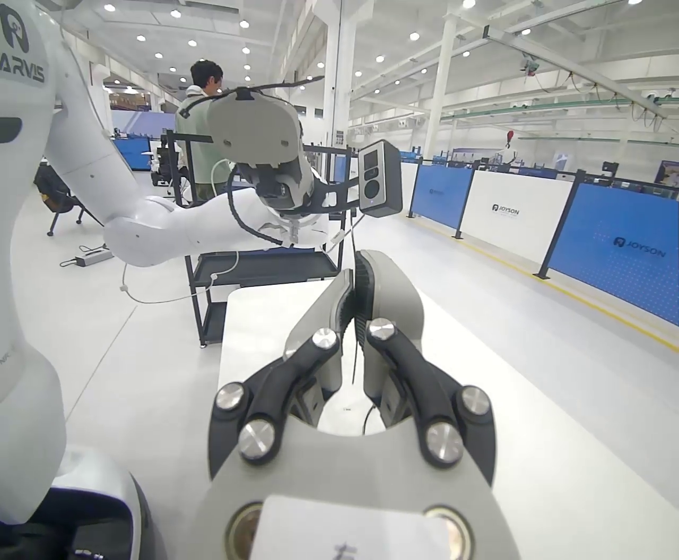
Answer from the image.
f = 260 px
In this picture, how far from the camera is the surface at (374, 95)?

5.64 m

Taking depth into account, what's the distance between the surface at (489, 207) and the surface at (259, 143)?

4.06 m

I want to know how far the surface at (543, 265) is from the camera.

2.88 m

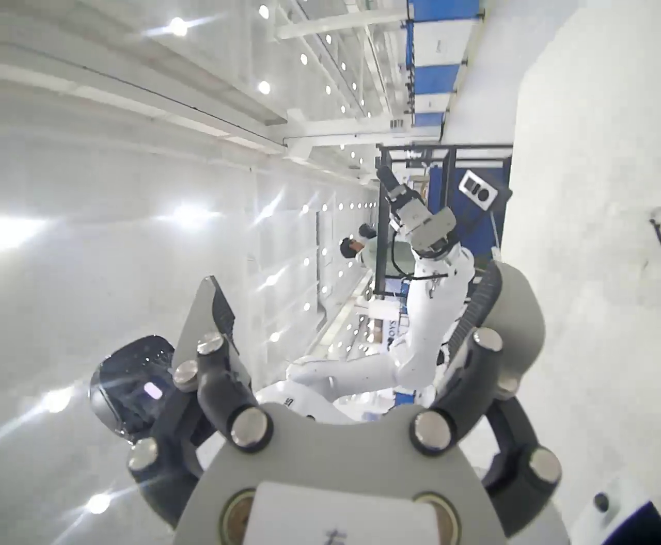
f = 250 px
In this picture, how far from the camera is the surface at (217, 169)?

4.55 m

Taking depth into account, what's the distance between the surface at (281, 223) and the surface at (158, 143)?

2.76 m

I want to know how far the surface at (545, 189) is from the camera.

0.48 m

